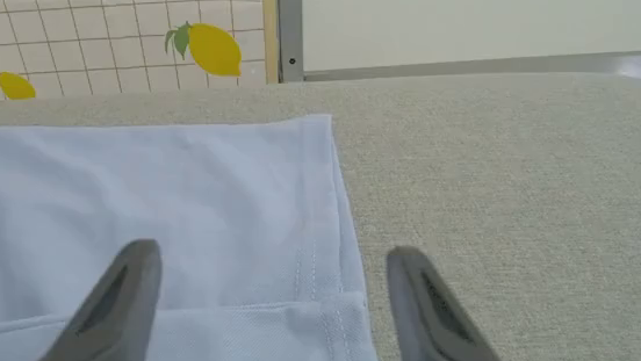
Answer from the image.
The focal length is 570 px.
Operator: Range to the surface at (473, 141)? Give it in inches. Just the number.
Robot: 14.2
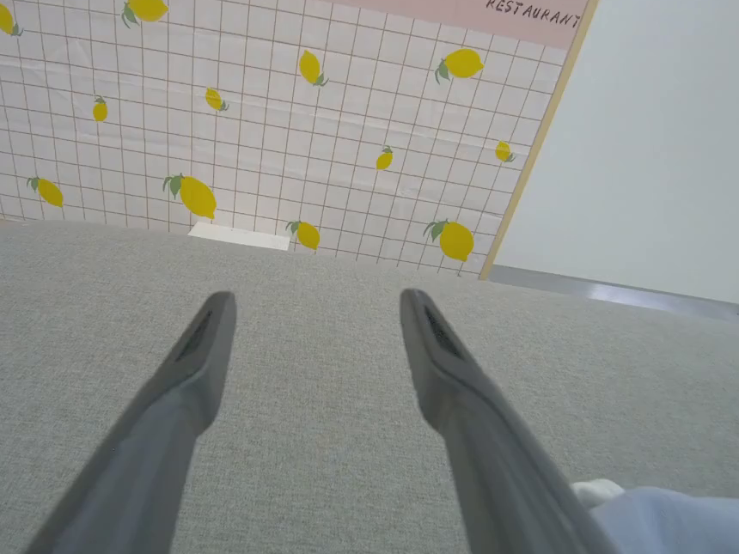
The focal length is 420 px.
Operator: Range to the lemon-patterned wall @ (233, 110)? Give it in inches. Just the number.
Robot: 32.2
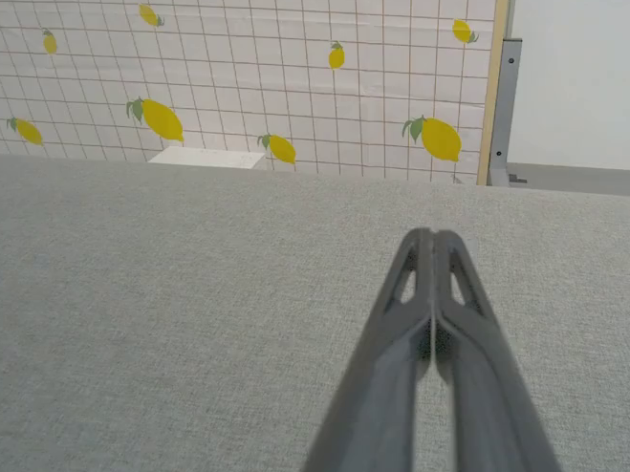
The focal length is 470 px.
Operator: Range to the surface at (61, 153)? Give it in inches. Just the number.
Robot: 47.7
